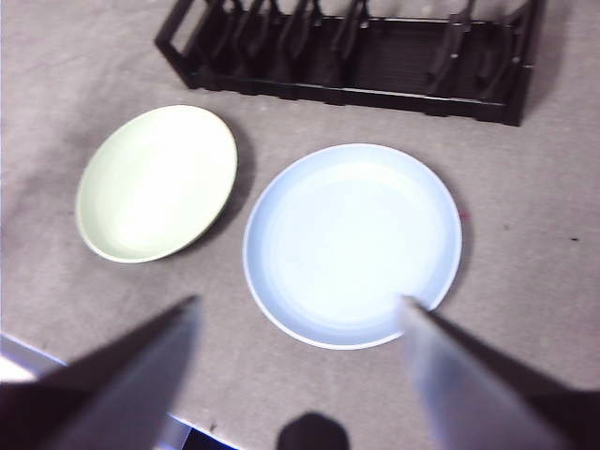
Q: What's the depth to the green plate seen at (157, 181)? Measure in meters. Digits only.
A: 0.503
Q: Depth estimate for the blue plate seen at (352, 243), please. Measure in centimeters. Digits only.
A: 40.5
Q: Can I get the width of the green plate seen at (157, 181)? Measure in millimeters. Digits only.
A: 200
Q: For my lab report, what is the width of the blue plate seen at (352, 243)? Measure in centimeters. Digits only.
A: 20.1
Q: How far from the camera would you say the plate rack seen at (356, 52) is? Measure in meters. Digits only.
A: 0.486
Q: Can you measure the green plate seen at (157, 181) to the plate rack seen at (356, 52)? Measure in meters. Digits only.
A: 0.277
